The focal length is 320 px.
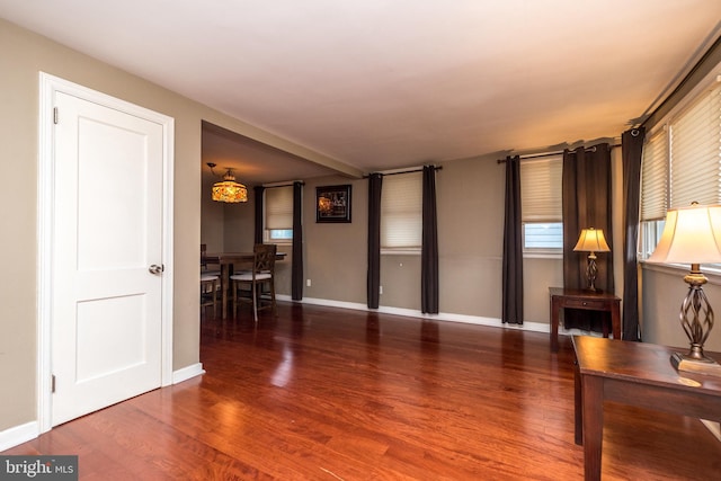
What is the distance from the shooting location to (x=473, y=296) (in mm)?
4402

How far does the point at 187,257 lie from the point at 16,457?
1.42 meters

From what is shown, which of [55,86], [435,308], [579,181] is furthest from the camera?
[435,308]

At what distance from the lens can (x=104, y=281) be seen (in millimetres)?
2088

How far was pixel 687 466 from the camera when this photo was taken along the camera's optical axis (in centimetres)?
153

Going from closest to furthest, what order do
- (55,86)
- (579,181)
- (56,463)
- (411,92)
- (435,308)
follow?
(56,463)
(55,86)
(411,92)
(579,181)
(435,308)

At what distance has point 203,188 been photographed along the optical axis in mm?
6410

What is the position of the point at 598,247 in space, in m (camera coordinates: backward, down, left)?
(-3.11, 0.07, -2.34)

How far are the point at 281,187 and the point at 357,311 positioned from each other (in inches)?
110

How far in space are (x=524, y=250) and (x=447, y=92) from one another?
254 centimetres

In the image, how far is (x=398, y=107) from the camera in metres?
2.74

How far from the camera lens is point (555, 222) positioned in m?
3.90

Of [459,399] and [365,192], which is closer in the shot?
[459,399]

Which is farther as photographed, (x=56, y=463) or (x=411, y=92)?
(x=411, y=92)

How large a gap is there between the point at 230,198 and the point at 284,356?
2588mm

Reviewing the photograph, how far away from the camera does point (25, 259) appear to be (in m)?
1.75

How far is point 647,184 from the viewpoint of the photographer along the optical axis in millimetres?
2975

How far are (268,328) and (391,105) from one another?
119 inches

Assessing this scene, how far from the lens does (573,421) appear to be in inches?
75.4

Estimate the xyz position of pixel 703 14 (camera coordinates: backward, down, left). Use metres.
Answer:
(-1.61, -1.15, -1.75)

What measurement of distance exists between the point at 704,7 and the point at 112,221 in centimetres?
357

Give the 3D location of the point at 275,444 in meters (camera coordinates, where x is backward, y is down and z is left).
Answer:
(-1.71, 1.11, 0.46)

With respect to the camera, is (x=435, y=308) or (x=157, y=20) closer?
(x=157, y=20)
